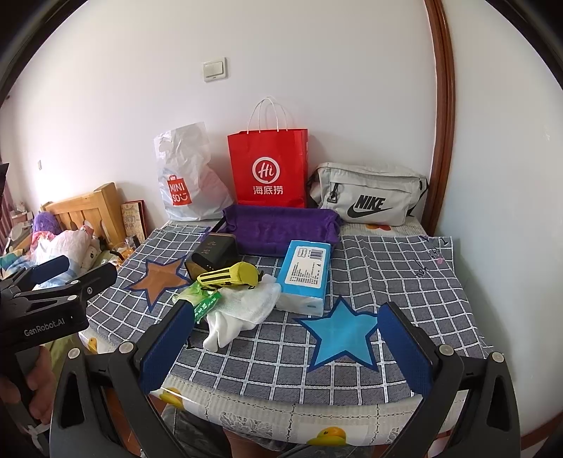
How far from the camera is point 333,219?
23.73 inches

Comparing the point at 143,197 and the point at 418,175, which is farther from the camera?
the point at 143,197

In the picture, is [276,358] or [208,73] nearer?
[276,358]

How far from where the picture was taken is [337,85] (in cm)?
56.1

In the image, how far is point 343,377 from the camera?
27.2cm

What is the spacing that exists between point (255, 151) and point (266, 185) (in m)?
0.115

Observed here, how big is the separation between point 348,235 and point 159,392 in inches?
22.94

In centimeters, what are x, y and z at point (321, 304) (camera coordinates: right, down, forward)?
(6.1, 11.0, 35.9)

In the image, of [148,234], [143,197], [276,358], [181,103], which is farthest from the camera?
[148,234]

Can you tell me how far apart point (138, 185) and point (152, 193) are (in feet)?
0.340

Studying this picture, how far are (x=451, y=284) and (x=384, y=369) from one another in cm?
28.6

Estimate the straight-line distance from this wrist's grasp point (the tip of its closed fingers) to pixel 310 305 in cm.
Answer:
25.5

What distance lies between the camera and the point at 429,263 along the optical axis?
0.477 meters

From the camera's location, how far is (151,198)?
0.878 metres

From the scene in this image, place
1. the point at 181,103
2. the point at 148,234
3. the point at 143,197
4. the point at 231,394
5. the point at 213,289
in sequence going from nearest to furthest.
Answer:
1. the point at 231,394
2. the point at 213,289
3. the point at 181,103
4. the point at 143,197
5. the point at 148,234

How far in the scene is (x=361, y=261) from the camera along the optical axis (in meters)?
0.489

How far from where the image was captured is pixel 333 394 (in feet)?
0.821

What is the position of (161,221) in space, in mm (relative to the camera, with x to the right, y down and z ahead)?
(-616, -90, 943)

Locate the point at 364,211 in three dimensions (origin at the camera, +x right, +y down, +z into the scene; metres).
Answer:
(0.238, -0.085, 0.626)

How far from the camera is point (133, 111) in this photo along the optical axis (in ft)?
2.122

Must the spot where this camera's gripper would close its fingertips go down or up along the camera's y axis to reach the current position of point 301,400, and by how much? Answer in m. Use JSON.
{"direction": "down", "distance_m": 0.191}

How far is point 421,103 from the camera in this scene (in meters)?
0.536

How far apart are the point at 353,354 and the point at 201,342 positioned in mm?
260

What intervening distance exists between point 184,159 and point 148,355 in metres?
0.629

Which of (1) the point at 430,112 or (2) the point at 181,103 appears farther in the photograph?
(2) the point at 181,103

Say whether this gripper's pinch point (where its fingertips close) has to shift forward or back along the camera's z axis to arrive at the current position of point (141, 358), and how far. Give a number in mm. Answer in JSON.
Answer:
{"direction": "back", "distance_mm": 71}

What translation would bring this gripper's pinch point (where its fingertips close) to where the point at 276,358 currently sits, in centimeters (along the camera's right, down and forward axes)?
(-1.7, 15.5, 18.3)
